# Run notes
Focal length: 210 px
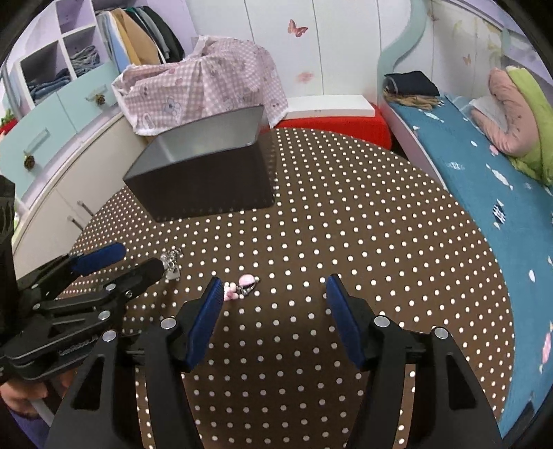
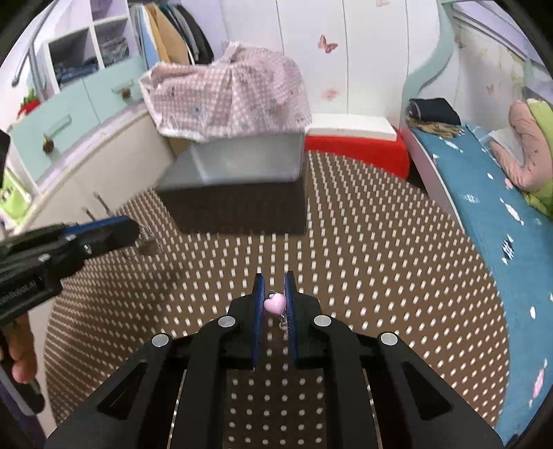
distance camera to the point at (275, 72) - 84 cm.
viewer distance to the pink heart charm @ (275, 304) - 12 cm.
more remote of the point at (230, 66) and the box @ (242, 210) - The point at (230, 66).
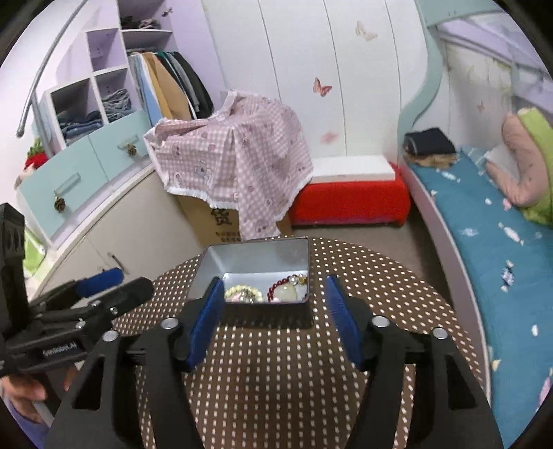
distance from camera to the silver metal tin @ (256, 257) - 30 cm.
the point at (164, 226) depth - 93 cm.
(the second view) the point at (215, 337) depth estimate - 7 cm.
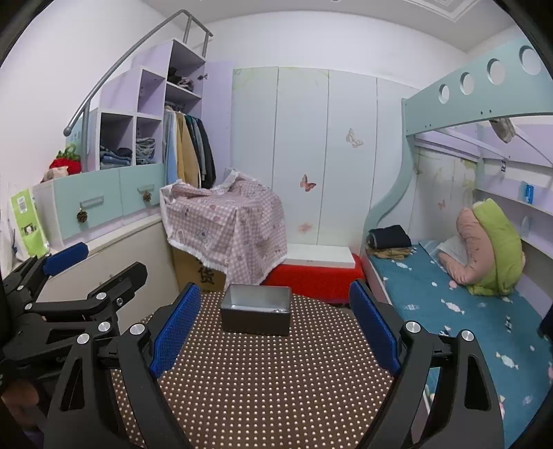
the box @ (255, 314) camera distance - 40 cm.
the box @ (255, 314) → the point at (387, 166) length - 158 cm.
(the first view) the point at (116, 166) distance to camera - 70 cm.
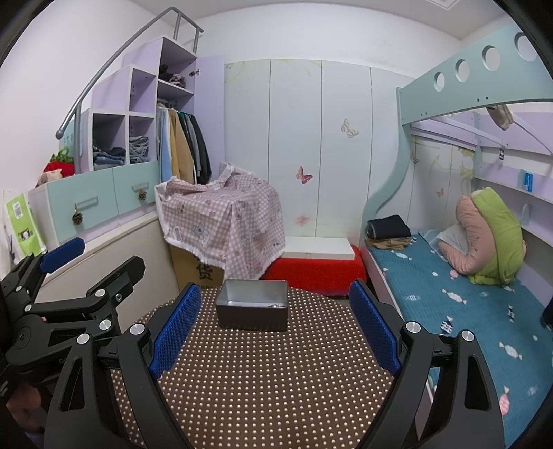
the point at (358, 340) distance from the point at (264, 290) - 24 cm.
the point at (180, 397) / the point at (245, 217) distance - 91 cm.
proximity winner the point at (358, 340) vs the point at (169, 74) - The point at (358, 340).
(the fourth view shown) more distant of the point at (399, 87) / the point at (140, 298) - The point at (399, 87).
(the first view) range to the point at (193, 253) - 19 cm.
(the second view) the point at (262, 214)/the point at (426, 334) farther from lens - The point at (262, 214).
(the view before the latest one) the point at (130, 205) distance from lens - 92 cm.
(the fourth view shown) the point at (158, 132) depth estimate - 108 cm.
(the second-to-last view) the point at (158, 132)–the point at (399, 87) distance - 183 cm.
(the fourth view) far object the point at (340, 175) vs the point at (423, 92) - The point at (340, 175).
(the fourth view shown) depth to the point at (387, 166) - 146 cm.
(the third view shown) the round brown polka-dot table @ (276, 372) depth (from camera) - 20 cm.
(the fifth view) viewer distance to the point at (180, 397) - 24 cm.
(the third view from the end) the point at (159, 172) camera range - 85 cm.
